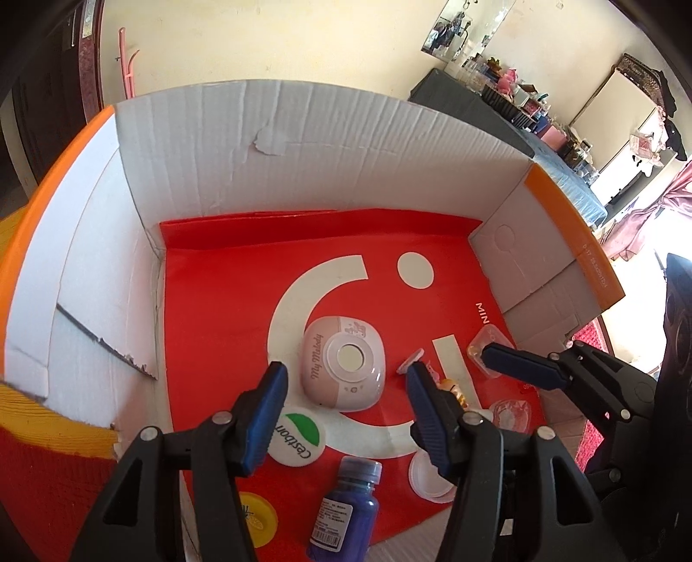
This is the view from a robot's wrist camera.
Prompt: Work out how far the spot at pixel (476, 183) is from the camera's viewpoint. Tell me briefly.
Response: Roughly 17.3 cm from the viewpoint.

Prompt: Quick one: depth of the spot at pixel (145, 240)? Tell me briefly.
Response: The spot at pixel (145, 240) sits about 12.1 cm away.

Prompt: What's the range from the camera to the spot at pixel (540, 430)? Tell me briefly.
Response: 6.1 cm.

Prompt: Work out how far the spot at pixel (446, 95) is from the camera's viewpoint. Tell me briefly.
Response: 77.5 cm.

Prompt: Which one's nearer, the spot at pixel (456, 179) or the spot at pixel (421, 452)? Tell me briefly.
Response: The spot at pixel (421, 452) is nearer.

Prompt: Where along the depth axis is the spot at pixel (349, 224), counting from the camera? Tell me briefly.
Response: It's roughly 18.0 cm from the lens.

